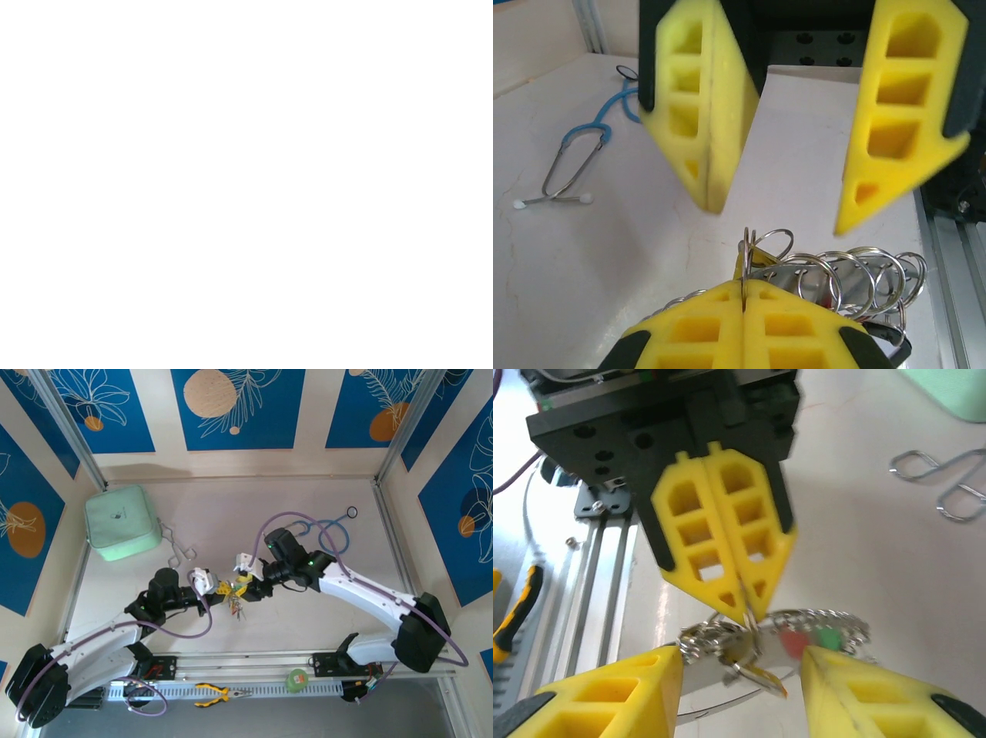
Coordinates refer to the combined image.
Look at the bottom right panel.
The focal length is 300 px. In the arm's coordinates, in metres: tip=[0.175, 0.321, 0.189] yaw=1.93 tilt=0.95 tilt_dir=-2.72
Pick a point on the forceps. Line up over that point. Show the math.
Forceps: pixel (953, 463)
Where the gripper would land: (747, 671)
Error right in the picture ≈ 0.224 m
Error up in the picture ≈ 0.235 m
Picture right, in the arm's axes = (cos(yaw), sin(yaw)) = (cos(1.93), sin(1.93)) = (-0.352, 0.936)
Picture up, in the arm's axes = (-sin(yaw), cos(yaw)) = (-0.936, -0.352)
Move = error right × picture right + error up × picture up = 0.224 × (-0.352, 0.936) + 0.235 × (-0.936, -0.352) = (-0.299, 0.127) m
Goal = tip + move = (0.175, 0.321) + (-0.299, 0.127) = (-0.124, 0.448) m
Distance to move = √((-0.299)² + 0.127²) = 0.325 m
Lined up already (within 0.02 m)? 0.325 ≥ 0.02, so no
